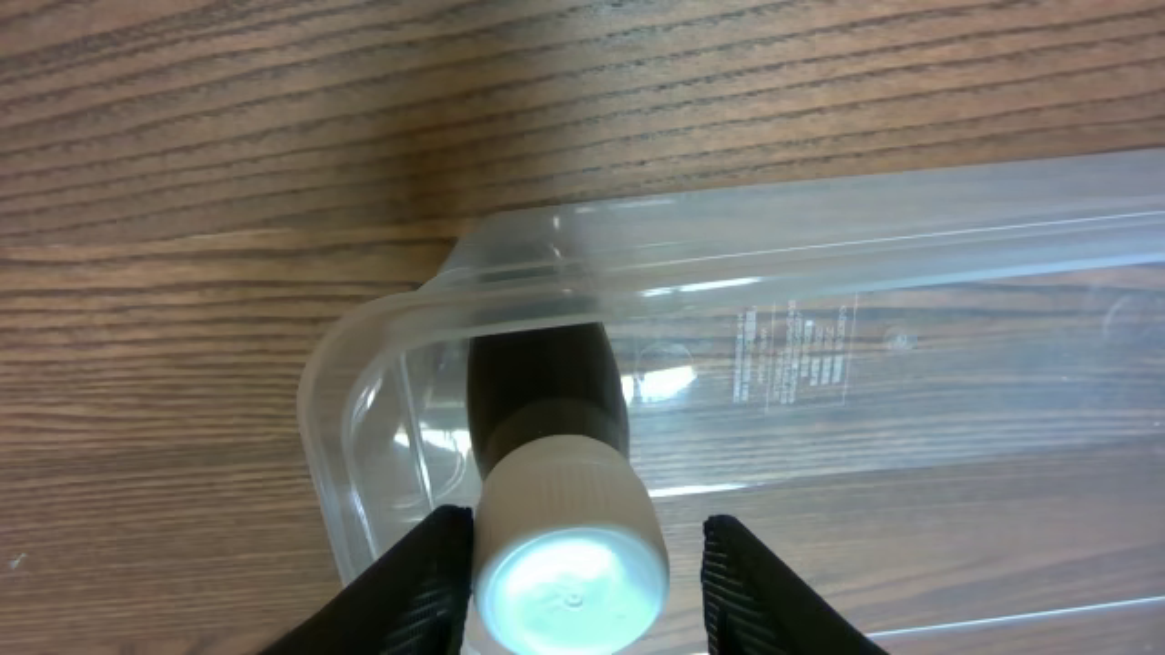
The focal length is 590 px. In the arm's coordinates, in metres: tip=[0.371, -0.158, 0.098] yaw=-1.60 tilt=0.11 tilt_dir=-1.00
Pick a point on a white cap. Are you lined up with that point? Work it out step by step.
White cap: at (568, 539)
Spot straight below the gripper: (579, 538)
Offset right in the picture: about -0.002 m
Offset up in the picture: about 0.010 m
Picture right, in the arm's axes = (cos(yaw), sin(yaw)) = (cos(-1.60), sin(-1.60)) = (-0.029, -1.000)
Picture up, in the arm's axes = (-sin(yaw), cos(yaw)) = (1.000, -0.029)
Move = offset right * picture right + offset up * picture up = -0.002 * (-0.029, -1.000) + 0.010 * (1.000, -0.029) = (0.010, 0.002) m
Target = tip + move = (0.371, -0.158) + (0.010, 0.002) = (0.381, -0.156) m
Distance to move = sqrt(0.010^2 + 0.002^2) = 0.010 m
Lined up (within 0.02 m)? 0.010 < 0.02, so yes
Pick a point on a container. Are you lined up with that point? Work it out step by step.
Container: at (887, 330)
Spot straight below the gripper: (579, 538)
Offset right in the picture: about 0.116 m
Offset up in the picture: about -0.012 m, ignoring height (the point only appears above the landing spot because of the viewpoint)
Picture right, in the arm's axes = (cos(yaw), sin(yaw)) = (cos(-1.60), sin(-1.60)) = (-0.029, -1.000)
Picture up, in the arm's axes = (-sin(yaw), cos(yaw)) = (1.000, -0.029)
Move = offset right * picture right + offset up * picture up = 0.116 * (-0.029, -1.000) + (-0.012) * (1.000, -0.029) = (-0.015, -0.116) m
Target = tip + move = (0.371, -0.158) + (-0.015, -0.116) = (0.356, -0.274) m
Distance to move = sqrt((-0.015)^2 + (-0.116)^2) = 0.117 m
Lined up (within 0.02 m)? 0.117 >= 0.02, so no
